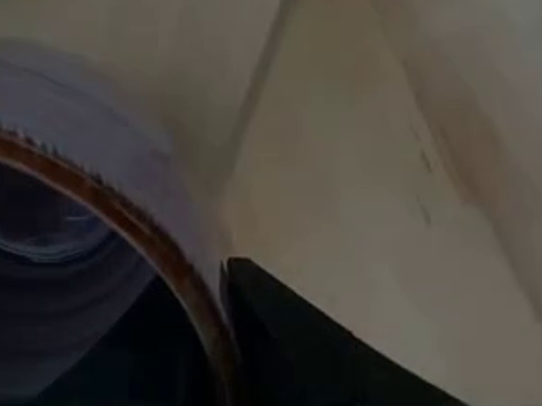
Q1. How much distance separates the camera from the spot at pixel (x=259, y=135)?
[A] 12.2 inches
[B] 25.2 inches
A1. A

Q2. How far does the spot at pixel (x=454, y=303) lie from the point of view of this shot?
[A] 19.7 inches
[B] 11.6 inches
A2. B

Q3. Is the spot at pixel (x=27, y=16) or the spot at pixel (x=414, y=140) the nearer one?
[A] the spot at pixel (x=27, y=16)
[B] the spot at pixel (x=414, y=140)
A3. A

Q4. Is the spot at pixel (x=210, y=184) nearer the camera than the spot at pixel (x=355, y=212), or is it the reverse?
[A] the spot at pixel (x=355, y=212)
[B] the spot at pixel (x=210, y=184)
A4. B

Q5. distance from the spot at pixel (x=355, y=212) to the spot at pixel (x=210, y=184)?
[A] 9.7 inches
[B] 3.3 inches
[C] 2.0 inches
[D] 5.7 inches
A5. D

Q6. The spot at pixel (x=478, y=329) is how far from the camera?
[A] 11.6 inches
[B] 5.4 inches
A6. A

Q7. I'd like to know the distance between the spot at pixel (x=414, y=140) and the spot at pixel (x=259, y=135).
[A] 5.8 inches
[B] 2.8 inches
A7. B

